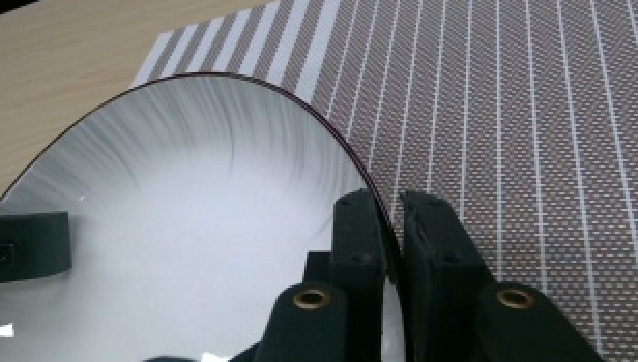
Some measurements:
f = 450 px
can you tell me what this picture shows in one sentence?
a dark gripper is at the rim of a white dish with a dark edge, which sits on a striped placemat over a light wood-look surface.
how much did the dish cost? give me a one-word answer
unknown
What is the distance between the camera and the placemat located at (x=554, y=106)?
0.165 m
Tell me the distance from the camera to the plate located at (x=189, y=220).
0.172 m
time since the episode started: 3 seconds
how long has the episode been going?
3 seconds
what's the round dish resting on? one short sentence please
it's resting on a striped woven placemat.
